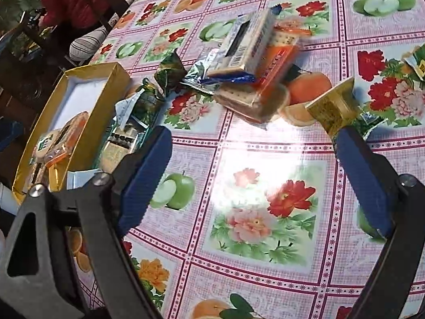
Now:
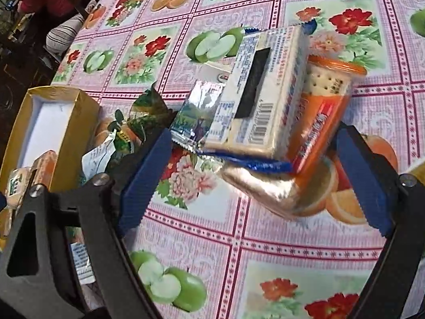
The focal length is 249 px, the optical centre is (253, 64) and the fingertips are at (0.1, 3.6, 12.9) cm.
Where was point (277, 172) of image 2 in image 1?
[247, 84]
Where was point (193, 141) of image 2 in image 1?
[199, 82]
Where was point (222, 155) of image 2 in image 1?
[215, 78]
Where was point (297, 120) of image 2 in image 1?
[263, 59]
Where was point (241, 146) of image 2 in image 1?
[226, 68]
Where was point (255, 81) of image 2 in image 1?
[239, 38]
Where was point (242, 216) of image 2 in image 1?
[226, 126]
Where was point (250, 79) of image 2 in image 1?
[236, 38]
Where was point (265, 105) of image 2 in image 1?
[242, 47]
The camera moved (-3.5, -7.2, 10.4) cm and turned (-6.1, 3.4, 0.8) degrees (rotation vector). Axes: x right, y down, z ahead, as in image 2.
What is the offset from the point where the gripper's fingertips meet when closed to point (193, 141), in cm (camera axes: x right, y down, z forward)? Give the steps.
Same point in image 1: (199, 82)
Lens distortion: small
Without the rotation = (199, 82) rotated by (6.1, -3.4, -0.8) degrees = (184, 56)
Parallax in y = 56 - 141 = -85 px
Pixels from centre = 56 - 64 = -8 px
Depth = (focal length × move down - pixels from centre × move ahead) / parallax = (249 × (-7.2) - (-8) × 10.4) / (-85) = (-1792.8 - (-83.2)) / (-85) = -1709.6 / (-85) = 20.1 cm
Right of the camera ≈ -5.1 cm
Down from the camera ≈ 6.5 cm
From the fingertips = (right, down, depth) - fingertips = (-5.1, 6.5, 20.1) - (0.1, 3.6, 12.9) = (-5.2, 2.9, 7.2) cm
If I closed now, would that point be between the fingertips? no
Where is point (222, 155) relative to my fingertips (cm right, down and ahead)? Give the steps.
Same point in image 1: (215, 78)
Lens distortion: small
Without the rotation = (215, 78) rotated by (6.1, -3.4, -0.8) degrees = (200, 52)
Parallax in y = 52 - 155 = -103 px
Pixels from centre = 52 - 64 = -12 px
Depth = (focal length × move down - pixels from centre × move ahead) / parallax = (249 × (-7.2) - (-12) × 10.4) / (-103) = (-1792.8 - (-124.8)) / (-103) = -1668 / (-103) = 16.2 cm
Right of the camera ≈ -2.1 cm
Down from the camera ≈ 6.1 cm
From the fingertips = (right, down, depth) - fingertips = (-2.1, 6.1, 16.2) - (0.1, 3.6, 12.9) = (-2.2, 2.5, 3.3) cm
If I closed now, would that point be between the fingertips? no
